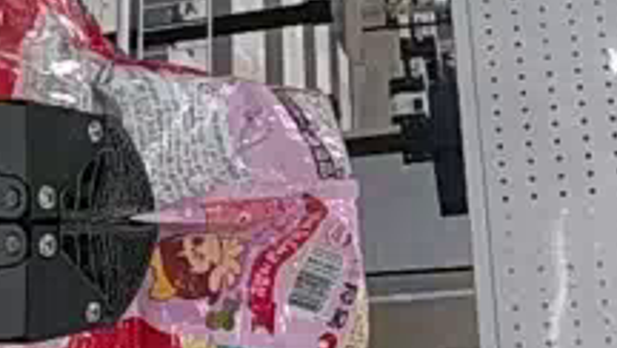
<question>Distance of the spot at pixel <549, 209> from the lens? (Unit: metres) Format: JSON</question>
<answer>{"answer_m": 0.53}</answer>
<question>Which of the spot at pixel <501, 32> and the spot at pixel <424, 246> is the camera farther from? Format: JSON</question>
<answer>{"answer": "spot at pixel <424, 246>"}</answer>
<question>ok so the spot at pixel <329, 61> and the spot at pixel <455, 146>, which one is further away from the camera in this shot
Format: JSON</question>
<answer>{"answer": "spot at pixel <329, 61>"}</answer>
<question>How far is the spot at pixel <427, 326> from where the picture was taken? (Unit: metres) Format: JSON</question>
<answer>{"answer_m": 2.10}</answer>
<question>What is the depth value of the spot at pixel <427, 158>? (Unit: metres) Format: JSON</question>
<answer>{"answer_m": 1.50}</answer>
